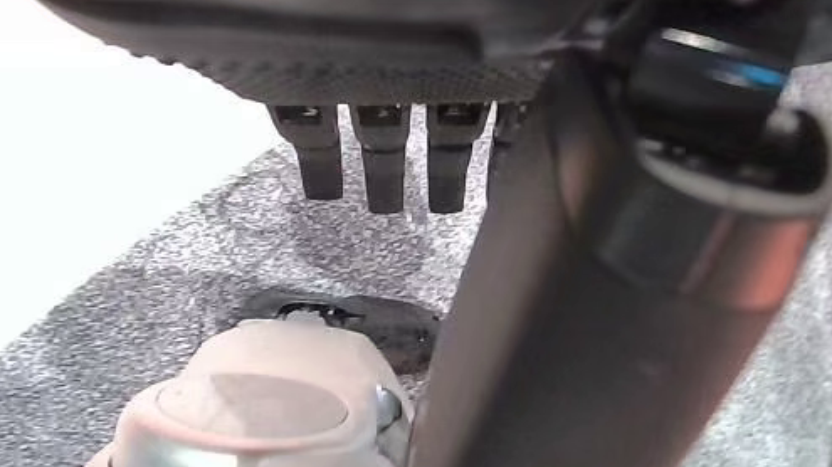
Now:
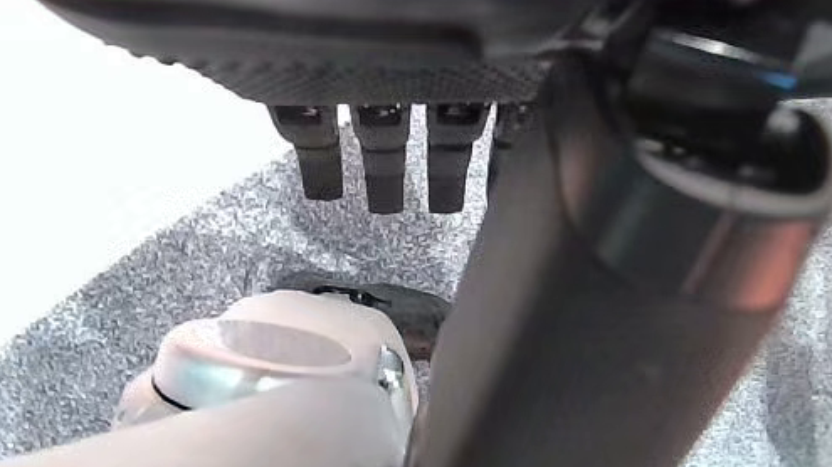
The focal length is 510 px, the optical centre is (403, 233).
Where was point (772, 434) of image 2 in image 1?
[785, 425]
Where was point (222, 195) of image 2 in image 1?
[181, 214]
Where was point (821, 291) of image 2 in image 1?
[823, 270]
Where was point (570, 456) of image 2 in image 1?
on the gripper
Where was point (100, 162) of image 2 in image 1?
[49, 188]
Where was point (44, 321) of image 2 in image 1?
out of view
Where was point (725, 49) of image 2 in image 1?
moved
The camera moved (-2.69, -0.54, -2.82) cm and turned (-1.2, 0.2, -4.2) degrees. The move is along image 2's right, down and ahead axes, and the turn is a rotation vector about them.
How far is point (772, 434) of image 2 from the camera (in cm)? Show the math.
In image 1: (785, 425)
Lens distortion: small
Corrected for the turn = (785, 425) rotated by (1.2, -0.2, 4.2) degrees = (765, 439)
Parallax in x = 765 - 772 = -7 px, too small to triangulate
Depth ~ 55.2 cm
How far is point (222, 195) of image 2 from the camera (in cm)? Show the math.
In image 1: (181, 214)
Lens distortion: small
Corrected for the turn = (181, 214) rotated by (1.2, -0.2, 4.2) degrees = (181, 187)
Parallax in x = 181 - 222 = -41 px
Pixels from centre = 181 - 403 = -222 px
Depth = (focal length * move right - pixels from centre * move ahead) / parallax = (510 * (-2.69) - (-222) * (-2.82)) / (-41) = (-1371.9 - 626.04) / (-41) = -1997.94 / (-41) = 48.7 cm
